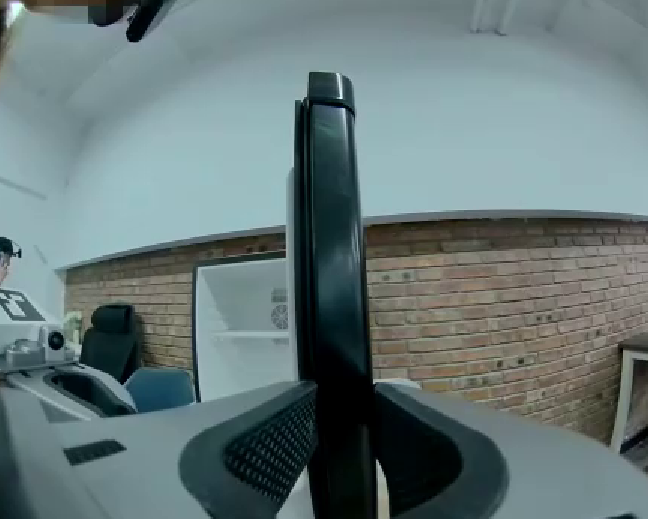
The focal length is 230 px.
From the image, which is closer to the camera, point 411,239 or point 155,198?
point 411,239

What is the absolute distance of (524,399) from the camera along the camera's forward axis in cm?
69.9

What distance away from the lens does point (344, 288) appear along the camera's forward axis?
4.26 inches

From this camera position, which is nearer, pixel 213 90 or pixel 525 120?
pixel 525 120

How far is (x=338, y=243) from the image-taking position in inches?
4.41

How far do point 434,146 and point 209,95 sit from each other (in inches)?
56.64

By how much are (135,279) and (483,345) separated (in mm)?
2003

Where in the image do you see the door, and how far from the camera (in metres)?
(326,273), 0.110 metres

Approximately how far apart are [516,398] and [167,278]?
76.08 inches

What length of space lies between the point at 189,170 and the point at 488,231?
5.160ft

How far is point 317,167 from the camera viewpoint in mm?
119

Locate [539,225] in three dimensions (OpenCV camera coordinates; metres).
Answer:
(1.029, -0.178, 0.818)

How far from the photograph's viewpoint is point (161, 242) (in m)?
1.123

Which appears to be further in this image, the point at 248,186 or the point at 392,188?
the point at 248,186

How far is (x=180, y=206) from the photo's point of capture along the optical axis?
1128 millimetres

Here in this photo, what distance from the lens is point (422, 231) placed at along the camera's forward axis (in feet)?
3.087

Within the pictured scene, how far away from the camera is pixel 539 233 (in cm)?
81.3

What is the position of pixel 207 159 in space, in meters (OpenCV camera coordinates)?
(-0.641, -0.547, 1.141)
